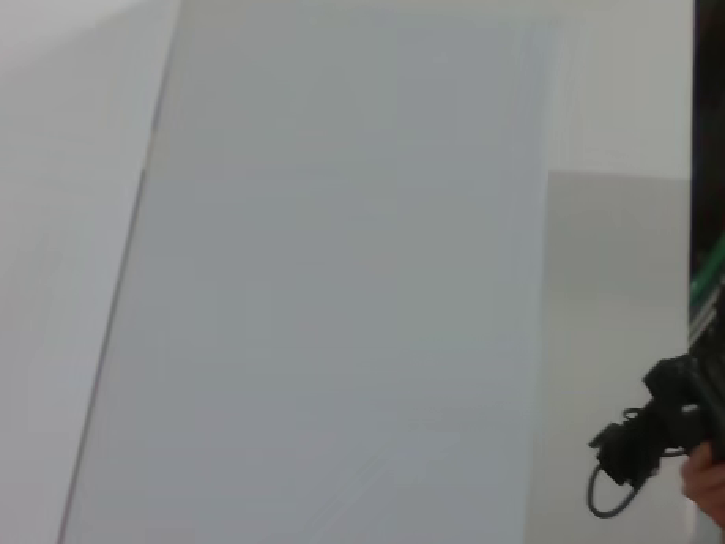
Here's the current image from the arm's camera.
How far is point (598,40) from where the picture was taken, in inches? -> Maybe 93.2 in.
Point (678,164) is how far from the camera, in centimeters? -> I'd estimate 221.2 cm.
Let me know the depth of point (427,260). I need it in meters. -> I'd say 0.910 m.
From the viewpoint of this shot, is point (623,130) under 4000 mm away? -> yes
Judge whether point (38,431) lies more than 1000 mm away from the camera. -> no
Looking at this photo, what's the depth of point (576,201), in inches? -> Close to 85.0 in.
